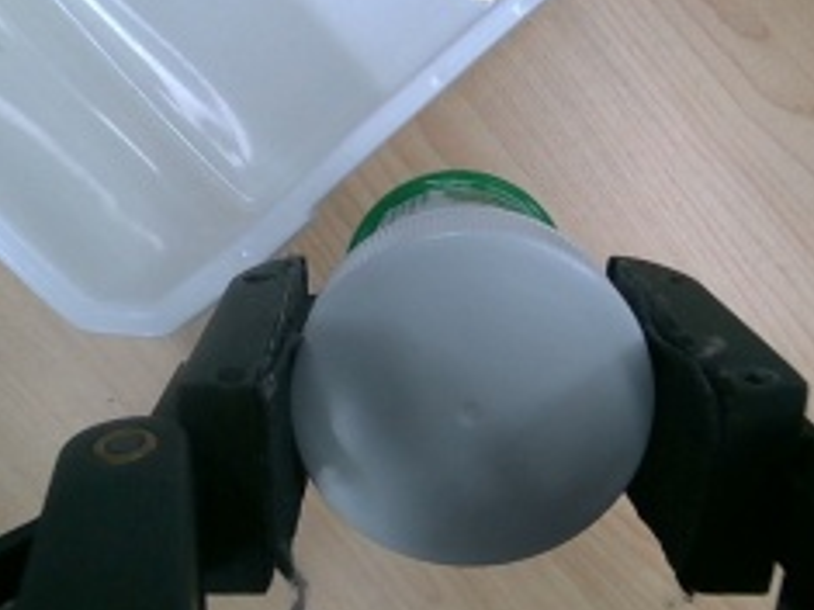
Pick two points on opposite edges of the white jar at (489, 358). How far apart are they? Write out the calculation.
Real size ≈ 4.0 cm
Edge pixels: (337, 511), (587, 261)
Size in the image = √((587 - 337)² + (511 - 261)²) = 354 px
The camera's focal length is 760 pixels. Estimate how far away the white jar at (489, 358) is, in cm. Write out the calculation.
Distance = focal length × real size / size in the image = 760 × 4.0 / 354 = 8.6 cm
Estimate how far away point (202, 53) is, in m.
0.27
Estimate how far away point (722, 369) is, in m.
0.07
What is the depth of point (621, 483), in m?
0.09
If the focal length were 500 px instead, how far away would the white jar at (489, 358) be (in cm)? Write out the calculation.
Distance = focal length × real size / size in the image = 500 × 4.0 / 354 = 5.6 cm
